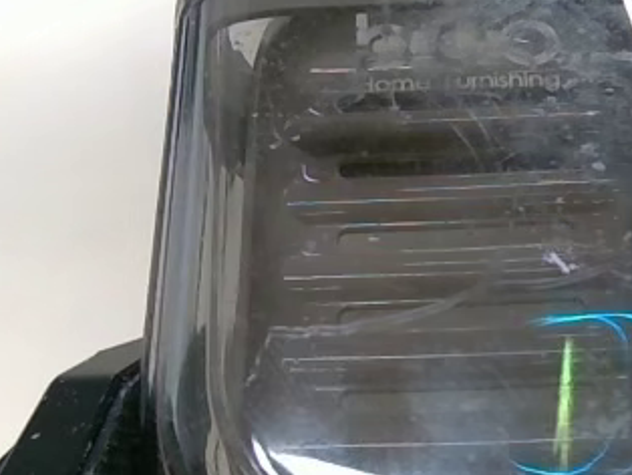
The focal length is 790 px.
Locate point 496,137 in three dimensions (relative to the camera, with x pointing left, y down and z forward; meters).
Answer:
(-0.020, -0.011, 0.090)

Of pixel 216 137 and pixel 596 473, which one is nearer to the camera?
pixel 596 473

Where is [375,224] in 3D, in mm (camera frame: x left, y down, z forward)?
(-7, -1, 88)

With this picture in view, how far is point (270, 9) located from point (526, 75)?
0.103ft

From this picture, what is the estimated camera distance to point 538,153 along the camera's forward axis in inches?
3.46

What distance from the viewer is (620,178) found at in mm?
84

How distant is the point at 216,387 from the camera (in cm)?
7.6

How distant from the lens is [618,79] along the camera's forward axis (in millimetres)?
89

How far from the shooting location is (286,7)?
9.8cm

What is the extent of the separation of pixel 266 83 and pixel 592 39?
38mm

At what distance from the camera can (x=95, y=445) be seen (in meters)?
0.070

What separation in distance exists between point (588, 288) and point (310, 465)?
3.3 cm

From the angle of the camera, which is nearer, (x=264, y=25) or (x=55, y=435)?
(x=55, y=435)

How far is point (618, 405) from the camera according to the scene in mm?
71

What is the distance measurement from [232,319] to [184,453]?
0.014 meters

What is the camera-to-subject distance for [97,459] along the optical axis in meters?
0.068

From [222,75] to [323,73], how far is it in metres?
0.012

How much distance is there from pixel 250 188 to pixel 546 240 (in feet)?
0.108

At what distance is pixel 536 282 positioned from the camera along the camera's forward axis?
0.081m

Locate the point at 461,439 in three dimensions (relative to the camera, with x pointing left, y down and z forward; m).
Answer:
(-0.014, 0.019, 0.073)

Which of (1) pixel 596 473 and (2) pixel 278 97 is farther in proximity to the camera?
(2) pixel 278 97
